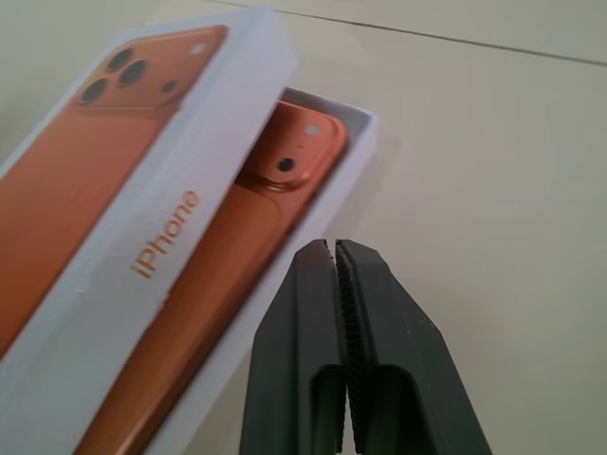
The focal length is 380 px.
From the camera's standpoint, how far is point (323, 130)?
16.6 cm

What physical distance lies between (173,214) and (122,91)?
0.273 ft

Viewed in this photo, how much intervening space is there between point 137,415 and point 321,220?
0.322ft

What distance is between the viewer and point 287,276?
0.254ft

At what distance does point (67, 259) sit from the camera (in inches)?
4.58

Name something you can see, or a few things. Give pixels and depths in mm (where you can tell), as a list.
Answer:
- phone (285, 179): 156 mm
- white box (355, 155)

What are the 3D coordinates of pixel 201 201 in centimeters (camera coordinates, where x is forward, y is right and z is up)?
(12.7, -3.3, 0.9)

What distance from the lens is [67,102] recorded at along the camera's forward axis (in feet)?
0.633

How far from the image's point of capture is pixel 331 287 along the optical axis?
7.2 cm

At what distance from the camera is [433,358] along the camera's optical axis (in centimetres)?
6.1

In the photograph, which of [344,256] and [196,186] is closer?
[344,256]

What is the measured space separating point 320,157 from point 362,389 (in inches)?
4.48

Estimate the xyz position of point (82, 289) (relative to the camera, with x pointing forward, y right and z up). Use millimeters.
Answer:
(108, -63, -18)

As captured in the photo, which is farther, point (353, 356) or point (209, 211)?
point (209, 211)

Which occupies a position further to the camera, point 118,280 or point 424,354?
point 118,280

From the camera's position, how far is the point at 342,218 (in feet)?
0.548

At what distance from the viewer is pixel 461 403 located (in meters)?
0.056

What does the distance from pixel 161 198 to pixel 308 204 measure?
0.061 metres
